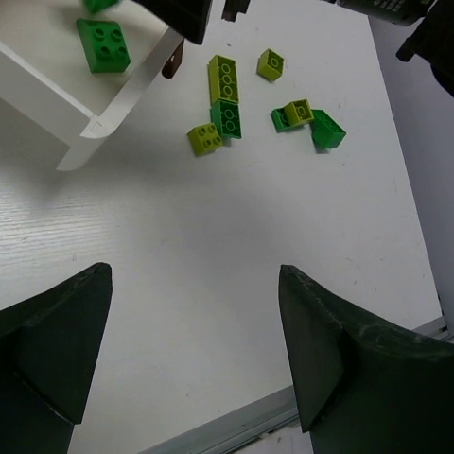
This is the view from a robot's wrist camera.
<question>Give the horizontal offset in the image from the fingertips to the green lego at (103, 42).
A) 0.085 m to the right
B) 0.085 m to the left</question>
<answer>B) 0.085 m to the left</answer>
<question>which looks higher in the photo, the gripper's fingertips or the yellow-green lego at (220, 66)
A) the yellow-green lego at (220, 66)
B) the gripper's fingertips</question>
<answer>A) the yellow-green lego at (220, 66)</answer>
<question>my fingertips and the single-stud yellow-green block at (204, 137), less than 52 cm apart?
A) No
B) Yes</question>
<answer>B) Yes</answer>
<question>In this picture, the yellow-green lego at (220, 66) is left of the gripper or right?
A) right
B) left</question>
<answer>A) right</answer>
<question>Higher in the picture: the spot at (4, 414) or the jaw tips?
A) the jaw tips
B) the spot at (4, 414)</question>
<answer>A) the jaw tips</answer>
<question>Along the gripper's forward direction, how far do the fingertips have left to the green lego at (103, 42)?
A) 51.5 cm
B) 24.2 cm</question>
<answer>B) 24.2 cm</answer>
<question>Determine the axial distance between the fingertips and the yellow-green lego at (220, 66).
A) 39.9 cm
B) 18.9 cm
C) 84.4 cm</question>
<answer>A) 39.9 cm</answer>
